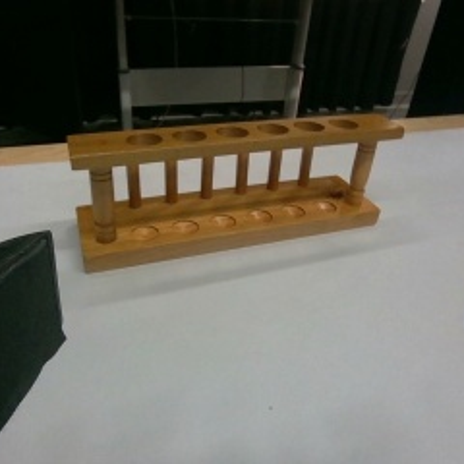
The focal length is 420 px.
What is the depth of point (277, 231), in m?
0.323
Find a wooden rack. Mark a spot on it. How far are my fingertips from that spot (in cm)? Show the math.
Where the fingertips would meet: at (263, 256), depth ≈ 11.2 cm
Wooden rack: at (140, 231), depth ≈ 30.3 cm
Ahead = object depth − fingertip depth = 30.3 − 11.2 = 19.1 cm
Right of the fingertips ≈ -7.0 cm
Down from the fingertips ≈ -0.7 cm
Straight-line distance = √(ahead² + right² + down²) = √(19.1² + (-7.0)² + (-0.7)²) = 20.4 cm
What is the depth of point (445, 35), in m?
1.386
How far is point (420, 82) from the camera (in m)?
1.493
